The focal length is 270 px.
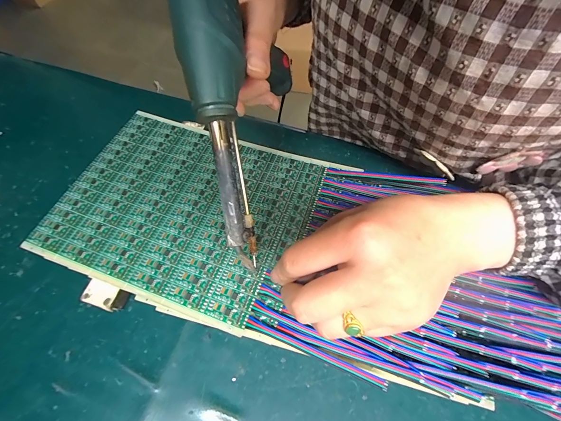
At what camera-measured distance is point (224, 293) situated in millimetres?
206

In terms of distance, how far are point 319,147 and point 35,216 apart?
0.302 metres

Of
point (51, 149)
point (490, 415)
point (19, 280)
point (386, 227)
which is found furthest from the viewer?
point (51, 149)

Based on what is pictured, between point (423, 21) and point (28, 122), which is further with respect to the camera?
point (28, 122)

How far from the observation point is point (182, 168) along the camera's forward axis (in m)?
0.260

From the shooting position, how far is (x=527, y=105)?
0.484 ft

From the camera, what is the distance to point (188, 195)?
247 millimetres

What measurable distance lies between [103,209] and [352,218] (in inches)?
8.44

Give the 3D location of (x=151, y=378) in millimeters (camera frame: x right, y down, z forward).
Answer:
(-95, 124, 202)

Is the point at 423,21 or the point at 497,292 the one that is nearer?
the point at 423,21

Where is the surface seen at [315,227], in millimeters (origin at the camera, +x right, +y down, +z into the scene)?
(30, 14, 233)

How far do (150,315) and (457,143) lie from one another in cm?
26.9

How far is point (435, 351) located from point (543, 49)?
17.7 cm

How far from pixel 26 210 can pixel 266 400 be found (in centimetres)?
29.6

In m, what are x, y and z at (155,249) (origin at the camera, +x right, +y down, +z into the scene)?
(-0.102, 0.032, 0.223)

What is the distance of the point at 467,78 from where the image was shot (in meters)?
0.153

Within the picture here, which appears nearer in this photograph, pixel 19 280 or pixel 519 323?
pixel 519 323

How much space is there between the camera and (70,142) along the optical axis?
322 millimetres

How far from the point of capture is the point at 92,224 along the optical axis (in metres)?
0.232

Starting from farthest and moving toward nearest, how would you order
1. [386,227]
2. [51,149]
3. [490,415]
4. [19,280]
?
1. [51,149]
2. [19,280]
3. [490,415]
4. [386,227]

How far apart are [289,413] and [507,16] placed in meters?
0.260

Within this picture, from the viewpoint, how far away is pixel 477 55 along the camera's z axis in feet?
0.474

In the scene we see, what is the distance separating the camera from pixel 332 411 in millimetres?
188
